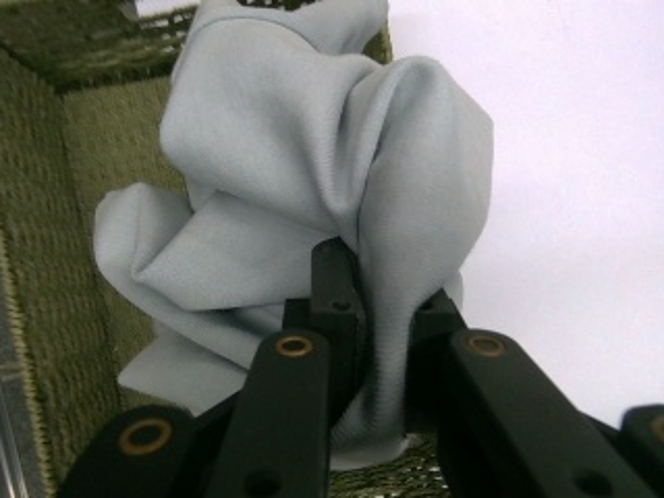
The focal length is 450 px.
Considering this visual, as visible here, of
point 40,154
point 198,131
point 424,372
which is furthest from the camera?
point 40,154

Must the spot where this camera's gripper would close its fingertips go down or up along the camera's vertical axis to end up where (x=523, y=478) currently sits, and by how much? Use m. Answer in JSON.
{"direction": "down", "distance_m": 0.018}

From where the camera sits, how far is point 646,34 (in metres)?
0.403

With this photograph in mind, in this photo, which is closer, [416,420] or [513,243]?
[416,420]

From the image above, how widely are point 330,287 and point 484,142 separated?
48 millimetres

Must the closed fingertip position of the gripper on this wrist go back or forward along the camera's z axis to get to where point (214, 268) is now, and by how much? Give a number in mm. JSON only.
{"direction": "forward", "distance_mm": 20}

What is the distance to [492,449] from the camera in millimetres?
58

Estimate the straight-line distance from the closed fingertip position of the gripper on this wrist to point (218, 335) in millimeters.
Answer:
56

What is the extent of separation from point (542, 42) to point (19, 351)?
46.1cm

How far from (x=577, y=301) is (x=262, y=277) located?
1.189 feet

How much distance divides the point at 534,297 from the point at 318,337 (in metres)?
0.373

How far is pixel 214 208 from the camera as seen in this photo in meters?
0.136

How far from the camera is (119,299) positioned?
37.1cm

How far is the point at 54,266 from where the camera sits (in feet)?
1.017

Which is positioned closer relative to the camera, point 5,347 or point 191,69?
point 191,69

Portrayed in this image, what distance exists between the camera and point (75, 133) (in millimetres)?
368

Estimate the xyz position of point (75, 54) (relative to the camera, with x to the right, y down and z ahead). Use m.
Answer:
(-0.191, -0.145, 0.328)

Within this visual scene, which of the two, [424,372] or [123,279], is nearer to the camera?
[424,372]

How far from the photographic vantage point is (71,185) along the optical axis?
363 millimetres

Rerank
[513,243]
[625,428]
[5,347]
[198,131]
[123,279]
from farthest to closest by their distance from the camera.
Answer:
[5,347], [513,243], [123,279], [198,131], [625,428]

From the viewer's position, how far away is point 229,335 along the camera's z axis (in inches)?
5.66

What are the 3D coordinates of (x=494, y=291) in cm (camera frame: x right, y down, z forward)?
(14.2, 3.7, 39.9)

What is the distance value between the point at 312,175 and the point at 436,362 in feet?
0.158

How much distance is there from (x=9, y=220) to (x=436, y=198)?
282 millimetres

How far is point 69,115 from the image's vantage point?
368mm

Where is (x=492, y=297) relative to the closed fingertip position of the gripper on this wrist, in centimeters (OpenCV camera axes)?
(13.5, 3.5, 28.5)

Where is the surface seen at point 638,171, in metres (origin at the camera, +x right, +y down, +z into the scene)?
(0.271, -0.069, 0.405)
